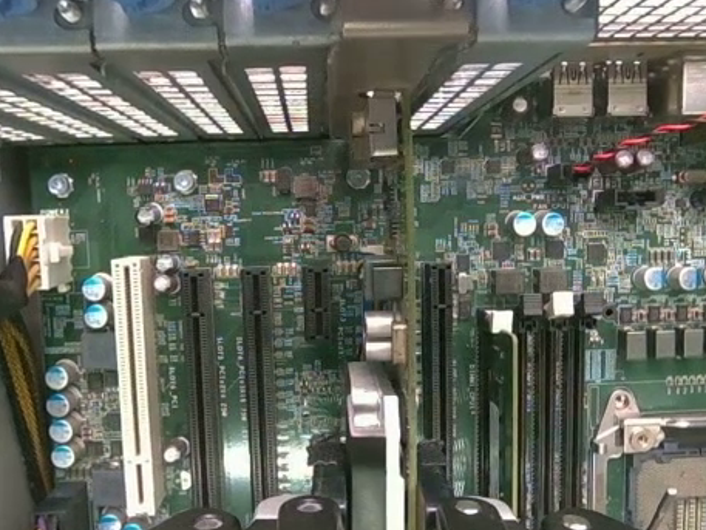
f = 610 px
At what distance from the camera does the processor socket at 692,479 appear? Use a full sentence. In this image, the depth of the processor socket at 692,479 is roughly 22.1 cm.
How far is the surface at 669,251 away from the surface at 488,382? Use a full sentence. Going straight from the surface at 669,251 to the surface at 488,382 covers 7.9 cm.
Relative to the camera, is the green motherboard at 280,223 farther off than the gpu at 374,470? yes
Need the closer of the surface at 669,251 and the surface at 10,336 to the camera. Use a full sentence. Between the surface at 669,251 and the surface at 10,336, the lens is nearest to the surface at 10,336.
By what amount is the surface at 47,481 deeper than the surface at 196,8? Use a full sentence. The extra depth of the surface at 47,481 over the surface at 196,8 is 10.7 cm.
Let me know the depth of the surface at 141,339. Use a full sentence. The distance between the lens and the surface at 141,339 is 19.7 cm.
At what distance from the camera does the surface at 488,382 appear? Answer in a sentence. The distance between the camera and the surface at 488,382 comes out to 21.3 cm.
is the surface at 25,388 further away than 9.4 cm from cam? yes
